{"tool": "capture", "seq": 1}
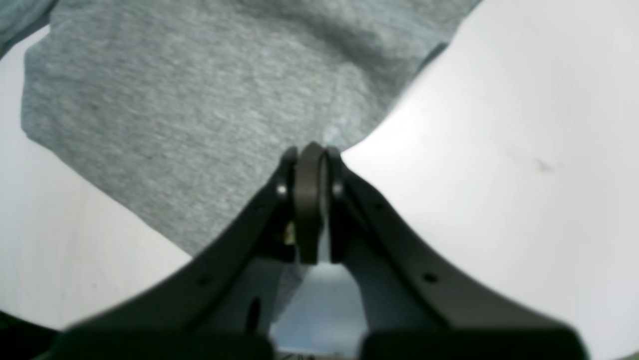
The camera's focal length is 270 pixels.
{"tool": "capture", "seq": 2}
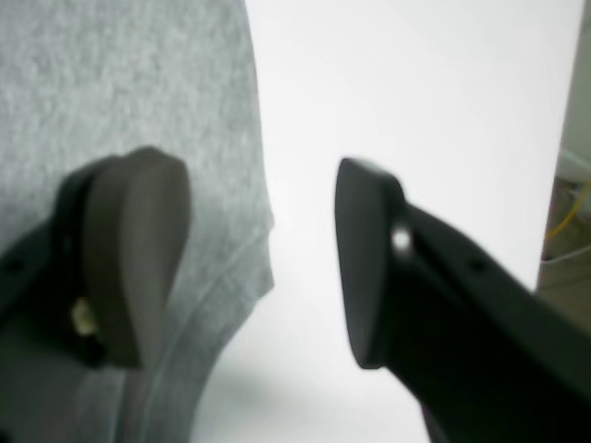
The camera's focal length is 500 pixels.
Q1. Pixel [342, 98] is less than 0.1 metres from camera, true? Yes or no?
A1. no

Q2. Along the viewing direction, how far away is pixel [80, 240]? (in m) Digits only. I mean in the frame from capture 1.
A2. 0.143

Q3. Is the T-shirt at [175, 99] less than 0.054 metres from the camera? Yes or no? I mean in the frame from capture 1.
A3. no

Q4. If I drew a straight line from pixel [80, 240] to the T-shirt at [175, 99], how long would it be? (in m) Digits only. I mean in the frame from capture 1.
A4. 0.091

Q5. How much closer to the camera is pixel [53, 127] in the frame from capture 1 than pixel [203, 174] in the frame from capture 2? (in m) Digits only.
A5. 0.064

